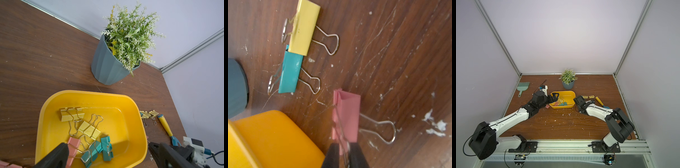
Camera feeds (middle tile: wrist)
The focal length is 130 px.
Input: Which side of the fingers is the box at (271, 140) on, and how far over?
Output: Left: 71 mm.
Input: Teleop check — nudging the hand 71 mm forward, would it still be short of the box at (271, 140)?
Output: No.
